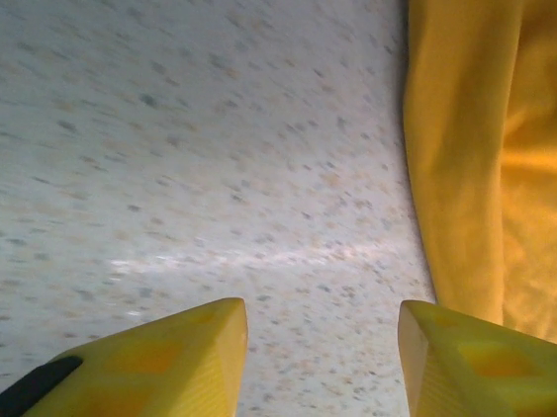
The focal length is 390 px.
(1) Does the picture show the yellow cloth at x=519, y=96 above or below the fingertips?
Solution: Above
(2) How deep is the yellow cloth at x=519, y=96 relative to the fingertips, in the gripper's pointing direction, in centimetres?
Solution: 10.7 cm
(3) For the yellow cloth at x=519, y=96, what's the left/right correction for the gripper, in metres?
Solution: Right: 0.090 m
